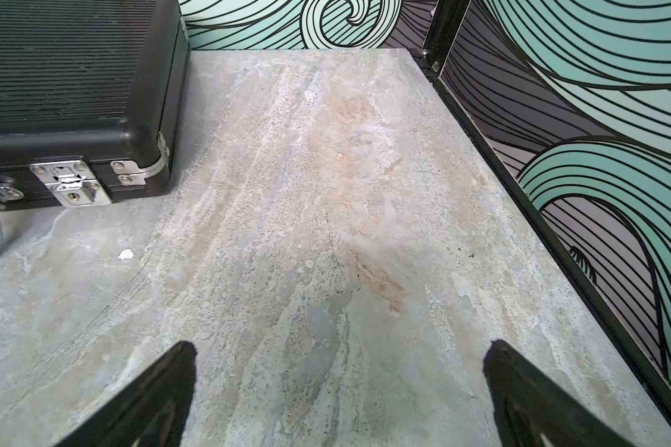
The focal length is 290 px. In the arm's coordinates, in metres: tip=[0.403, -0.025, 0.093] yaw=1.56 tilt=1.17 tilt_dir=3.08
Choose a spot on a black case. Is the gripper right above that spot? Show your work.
Black case: pixel (48, 72)
Where the gripper would land: (311, 399)
Gap right in the image ≈ -0.197 m
Gap up in the image ≈ 0.161 m
Image right, in the arm's axes = (cos(yaw), sin(yaw)) = (cos(1.56), sin(1.56)) = (0.011, 1.000)
Image up, in the arm's axes = (-sin(yaw), cos(yaw)) = (-1.000, 0.011)
Move = gap right × image right + gap up × image up = -0.197 × (0.011, 1.000) + 0.161 × (-1.000, 0.011) = (-0.163, -0.195) m
Goal = tip + move = (0.403, -0.025) + (-0.163, -0.195) = (0.240, -0.220) m
Length of the move = √((-0.163)² + (-0.195)²) = 0.254 m
Lined up (within 0.02 m)? 0.254 ≥ 0.02, so no
